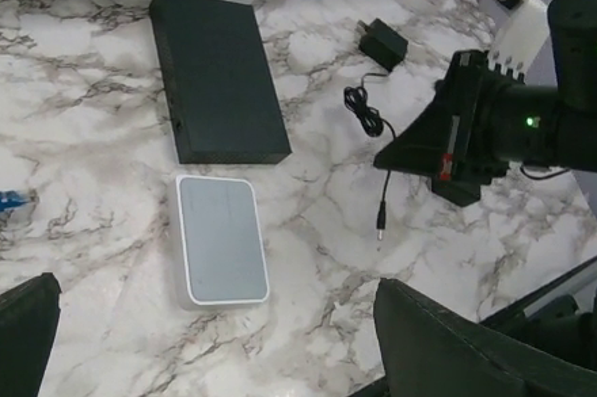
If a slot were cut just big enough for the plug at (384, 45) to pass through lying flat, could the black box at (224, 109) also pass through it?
no
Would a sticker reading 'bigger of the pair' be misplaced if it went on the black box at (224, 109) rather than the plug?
no
